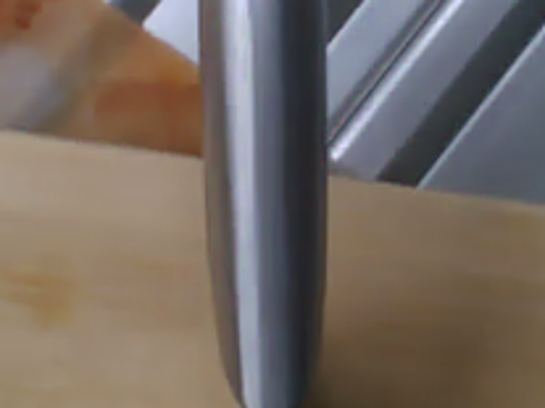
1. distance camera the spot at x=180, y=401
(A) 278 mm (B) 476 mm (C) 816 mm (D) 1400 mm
A
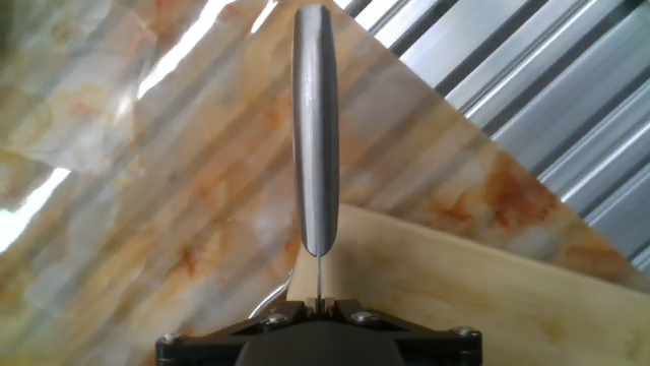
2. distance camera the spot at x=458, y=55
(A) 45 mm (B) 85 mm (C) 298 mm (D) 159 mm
C
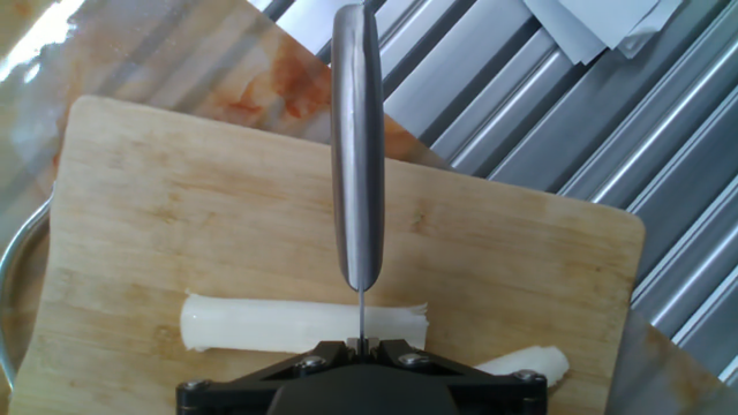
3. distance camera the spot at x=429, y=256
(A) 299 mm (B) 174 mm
A
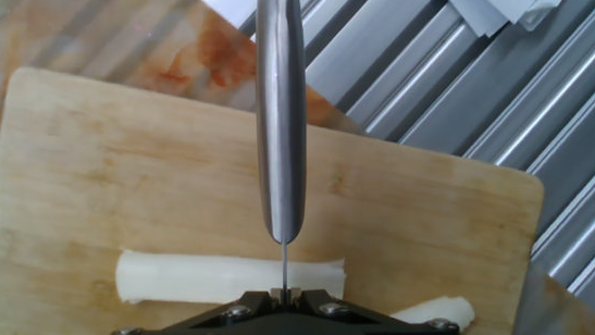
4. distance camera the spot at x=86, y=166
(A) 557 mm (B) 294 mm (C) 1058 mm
B
